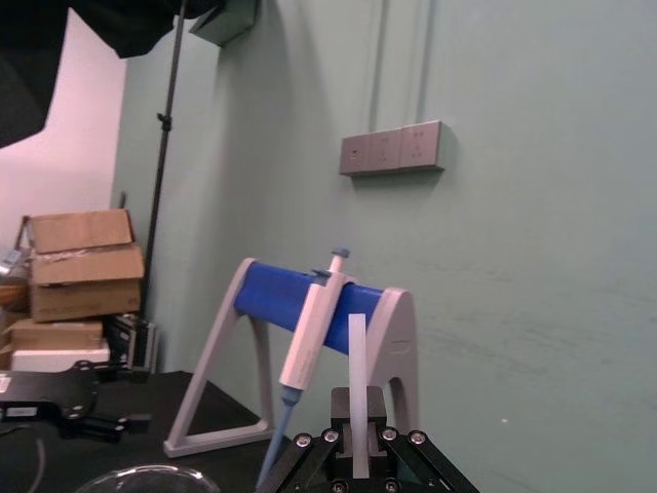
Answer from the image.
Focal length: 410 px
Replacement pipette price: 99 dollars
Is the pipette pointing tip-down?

Yes, it is.

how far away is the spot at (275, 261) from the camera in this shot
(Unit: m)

~1.176 metres.

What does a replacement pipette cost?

99 dollars

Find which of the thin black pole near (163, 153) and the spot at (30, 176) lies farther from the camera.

The spot at (30, 176).

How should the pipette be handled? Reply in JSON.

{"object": "pipette", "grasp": "hold the white body", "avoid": "touching the tip or pressing the plunger", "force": "gentle"}

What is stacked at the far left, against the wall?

Brown cardboard boxes are stacked there.

